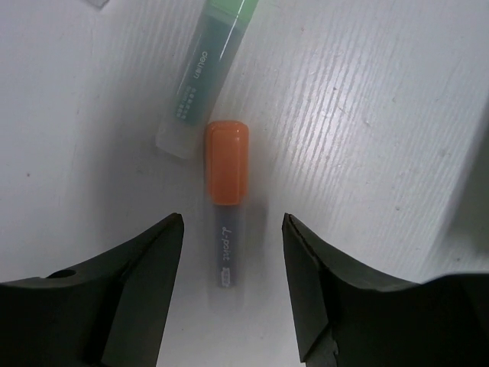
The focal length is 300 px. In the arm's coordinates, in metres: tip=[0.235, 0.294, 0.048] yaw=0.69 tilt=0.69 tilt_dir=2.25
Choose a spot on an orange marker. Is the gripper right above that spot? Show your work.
Orange marker: pixel (226, 137)
Where the gripper would land: (233, 210)
Gap right in the image ≈ -0.004 m
Gap up in the image ≈ 0.041 m
Image right, in the arm's axes = (cos(yaw), sin(yaw)) = (cos(0.69), sin(0.69)) = (0.771, 0.637)
Image up, in the arm's axes = (-sin(yaw), cos(yaw)) = (-0.637, 0.771)
Move = gap right × image right + gap up × image up = -0.004 × (0.771, 0.637) + 0.041 × (-0.637, 0.771) = (-0.029, 0.029) m
Goal = tip + move = (0.235, 0.294) + (-0.029, 0.029) = (0.206, 0.323) m
Distance to move = √((-0.029)² + 0.029²) = 0.041 m
Lined up (within 0.02 m)? 0.041 ≥ 0.02, so no
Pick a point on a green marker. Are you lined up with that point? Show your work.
Green marker: pixel (225, 18)
Where the gripper would land: (233, 210)
Gap right in the image ≈ -0.004 m
Gap up in the image ≈ 0.099 m
Image right, in the arm's axes = (cos(yaw), sin(yaw)) = (cos(0.69), sin(0.69)) = (0.771, 0.637)
Image up, in the arm's axes = (-sin(yaw), cos(yaw)) = (-0.637, 0.771)
Move = gap right × image right + gap up × image up = -0.004 × (0.771, 0.637) + 0.099 × (-0.637, 0.771) = (-0.066, 0.074) m
Goal = tip + move = (0.235, 0.294) + (-0.066, 0.074) = (0.169, 0.368) m
Distance to move = √((-0.066)² + 0.074²) = 0.099 m
Lined up (within 0.02 m)? 0.099 ≥ 0.02, so no
